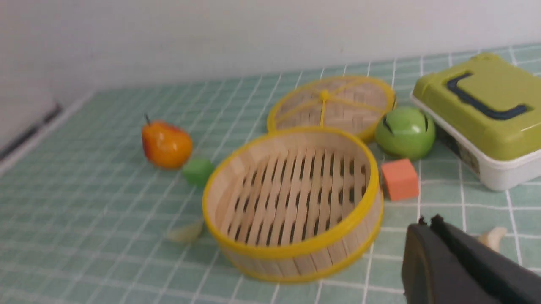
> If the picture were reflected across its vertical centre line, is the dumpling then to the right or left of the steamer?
left
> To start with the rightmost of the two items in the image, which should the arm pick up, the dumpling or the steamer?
the dumpling
